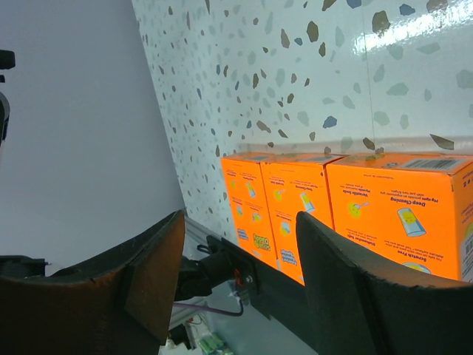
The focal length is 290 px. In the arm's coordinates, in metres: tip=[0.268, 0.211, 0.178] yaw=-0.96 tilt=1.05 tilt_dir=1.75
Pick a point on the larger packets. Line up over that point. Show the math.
Larger packets: at (346, 211)
Going straight down, the gripper lands at: (406, 154)
Gap right in the image ~ -0.024 m
Gap up in the image ~ -0.057 m
Image right, in the arm's axes = (cos(yaw), sin(yaw)) = (cos(-0.96), sin(-0.96)) = (0.574, -0.819)
Image up, in the arm's axes = (-sin(yaw), cos(yaw)) = (0.819, 0.574)
Move = gap right * image right + gap up * image up = -0.024 * (0.574, -0.819) + (-0.057) * (0.819, 0.574) = (-0.060, -0.013) m
New position = tip + move = (0.268, 0.211) + (-0.060, -0.013) = (0.208, 0.198) m
Length of the move = sqrt((-0.060)**2 + (-0.013)**2) = 0.061 m
Lined up already (within 0.02 m)? 0.061 >= 0.02, so no
